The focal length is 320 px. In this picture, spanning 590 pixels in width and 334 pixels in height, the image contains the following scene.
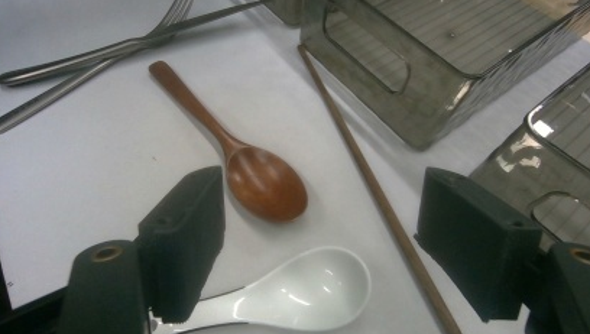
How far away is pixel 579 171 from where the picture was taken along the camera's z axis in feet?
0.469

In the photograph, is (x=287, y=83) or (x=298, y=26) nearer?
(x=287, y=83)

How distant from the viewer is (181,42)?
11.18 inches

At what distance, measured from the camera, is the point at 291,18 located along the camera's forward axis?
0.289 m

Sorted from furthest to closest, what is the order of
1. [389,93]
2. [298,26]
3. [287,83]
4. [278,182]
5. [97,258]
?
[298,26], [287,83], [389,93], [278,182], [97,258]

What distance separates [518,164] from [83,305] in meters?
0.193

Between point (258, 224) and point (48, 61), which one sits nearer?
point (258, 224)

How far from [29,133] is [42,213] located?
70 millimetres

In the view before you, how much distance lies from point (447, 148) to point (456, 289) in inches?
4.04

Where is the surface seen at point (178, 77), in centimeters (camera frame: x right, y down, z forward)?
(-9.5, -7.4, 25.6)

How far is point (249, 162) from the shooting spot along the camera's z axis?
20.4cm

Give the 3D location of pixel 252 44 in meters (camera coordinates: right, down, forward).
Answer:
(-0.039, -0.112, 0.286)

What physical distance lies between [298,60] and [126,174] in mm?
168

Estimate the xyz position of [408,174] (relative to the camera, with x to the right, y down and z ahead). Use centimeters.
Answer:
(8.1, 0.5, 22.4)

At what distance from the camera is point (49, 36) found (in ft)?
0.921

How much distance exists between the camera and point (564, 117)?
0.835 feet

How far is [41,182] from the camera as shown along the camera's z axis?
21.0 cm

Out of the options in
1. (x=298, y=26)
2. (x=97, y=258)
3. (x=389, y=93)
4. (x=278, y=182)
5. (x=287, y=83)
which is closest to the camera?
(x=97, y=258)

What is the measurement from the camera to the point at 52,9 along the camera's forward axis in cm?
29.9

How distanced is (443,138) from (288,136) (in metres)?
0.119

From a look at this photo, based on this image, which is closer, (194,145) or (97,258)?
(97,258)

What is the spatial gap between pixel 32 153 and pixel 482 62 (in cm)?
37.2

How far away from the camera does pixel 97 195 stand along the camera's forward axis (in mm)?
207
